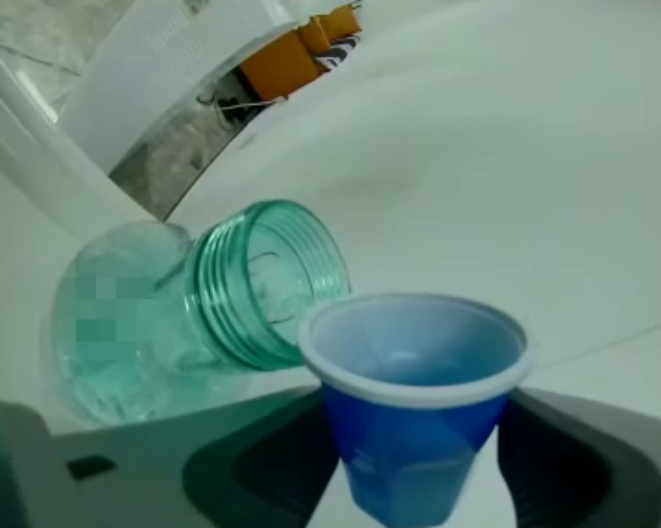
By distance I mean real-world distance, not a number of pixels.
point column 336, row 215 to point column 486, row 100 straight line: 30.3 cm
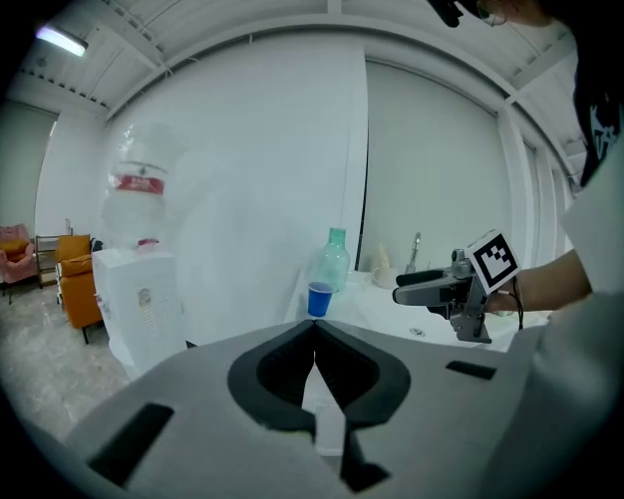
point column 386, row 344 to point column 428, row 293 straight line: 16.2 cm
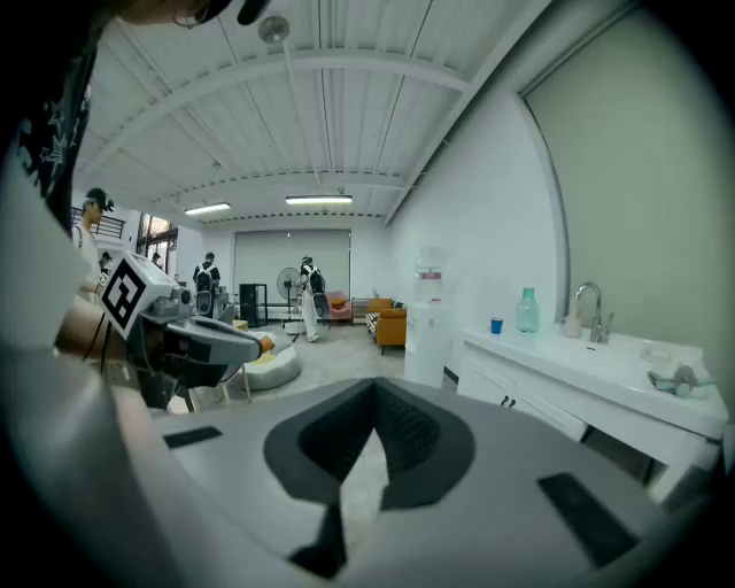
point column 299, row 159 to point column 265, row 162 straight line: 55.4 cm
